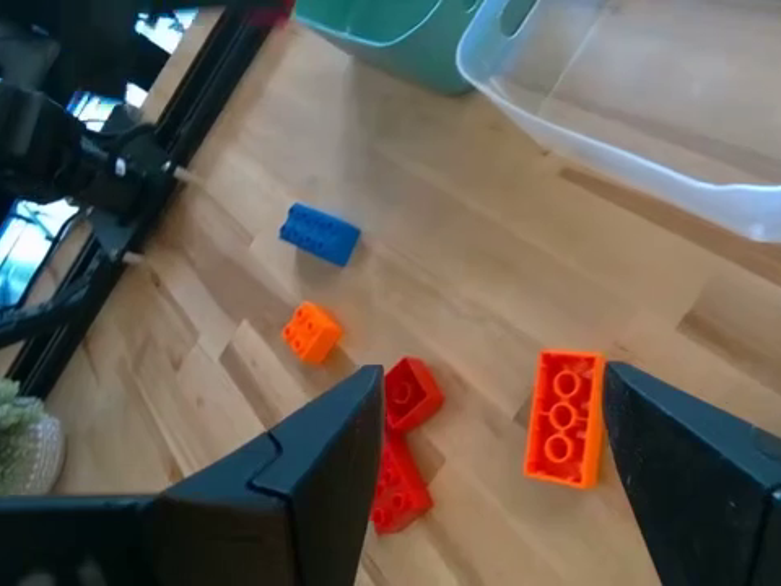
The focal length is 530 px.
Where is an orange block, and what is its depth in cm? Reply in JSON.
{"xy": [311, 331], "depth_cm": 37.7}
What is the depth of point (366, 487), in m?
0.09
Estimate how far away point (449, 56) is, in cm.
34.7
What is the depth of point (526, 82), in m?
0.36
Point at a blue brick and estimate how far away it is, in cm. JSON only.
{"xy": [314, 230], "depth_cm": 40.5}
